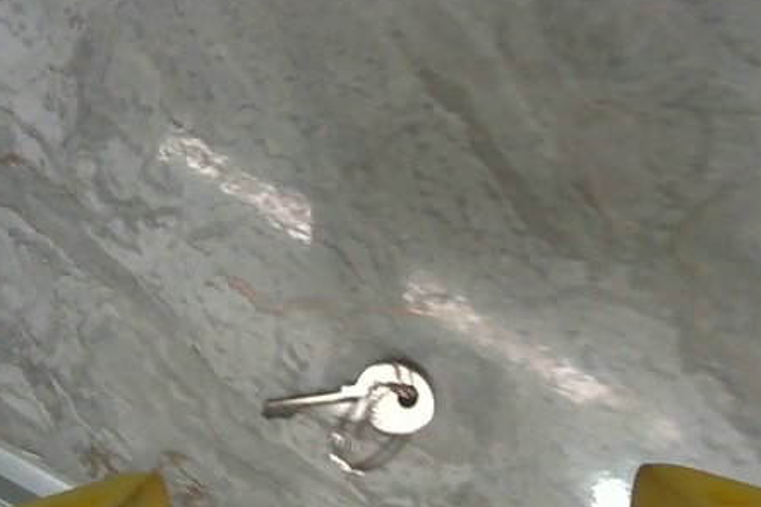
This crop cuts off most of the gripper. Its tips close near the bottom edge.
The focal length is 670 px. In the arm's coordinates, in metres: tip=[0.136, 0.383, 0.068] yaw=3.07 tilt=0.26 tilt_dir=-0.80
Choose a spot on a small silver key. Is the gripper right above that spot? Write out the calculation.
Small silver key: pixel (367, 399)
Going straight down, the gripper lands at: (447, 354)
Gap right in the picture ≈ -0.018 m
Gap up in the picture ≈ -0.011 m
Picture right, in the arm's axes = (cos(yaw), sin(yaw)) = (cos(3.07), sin(3.07)) = (-0.997, 0.072)
Picture up, in the arm's axes = (-sin(yaw), cos(yaw)) = (-0.072, -0.997)
Move = gap right · picture right + gap up · picture up = -0.018 · (-0.997, 0.072) + (-0.011) · (-0.072, -0.997) = (0.019, 0.010) m
Goal = tip + move = (0.136, 0.383) + (0.019, 0.010) = (0.155, 0.393) m
Length of the move = √(0.019² + 0.010²) = 0.021 m
Lined up (within 0.02 m)? 0.021 ≥ 0.02, so no
